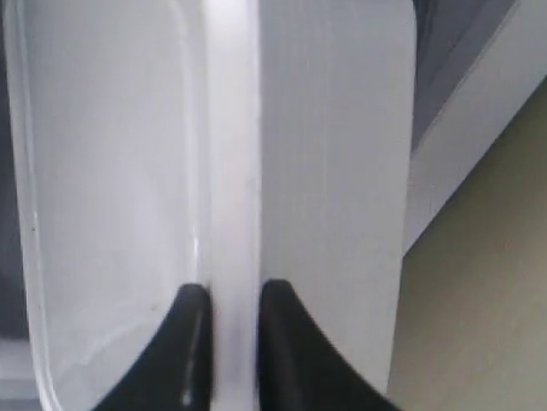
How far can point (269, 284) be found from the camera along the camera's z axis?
11.6 centimetres

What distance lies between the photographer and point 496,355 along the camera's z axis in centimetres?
25.3

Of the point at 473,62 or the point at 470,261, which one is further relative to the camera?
the point at 470,261

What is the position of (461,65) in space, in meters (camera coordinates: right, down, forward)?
(0.069, -0.052, 0.223)

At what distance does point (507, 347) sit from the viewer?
250 millimetres

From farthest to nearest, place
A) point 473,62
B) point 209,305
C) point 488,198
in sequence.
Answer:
point 488,198, point 473,62, point 209,305

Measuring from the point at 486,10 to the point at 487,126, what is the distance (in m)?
0.046

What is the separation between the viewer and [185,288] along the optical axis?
0.368 feet

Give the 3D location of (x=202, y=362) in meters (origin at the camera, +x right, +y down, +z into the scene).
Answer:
(-0.012, 0.025, 0.098)

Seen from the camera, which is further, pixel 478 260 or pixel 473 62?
pixel 478 260

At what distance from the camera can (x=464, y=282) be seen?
275mm

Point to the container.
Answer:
[123, 143]

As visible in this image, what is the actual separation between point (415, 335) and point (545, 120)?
0.378 feet

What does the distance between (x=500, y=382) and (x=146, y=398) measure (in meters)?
0.208

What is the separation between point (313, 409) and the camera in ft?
0.251

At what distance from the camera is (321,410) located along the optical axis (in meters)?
0.076

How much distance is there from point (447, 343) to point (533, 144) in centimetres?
9.5

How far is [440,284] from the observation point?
0.943 ft
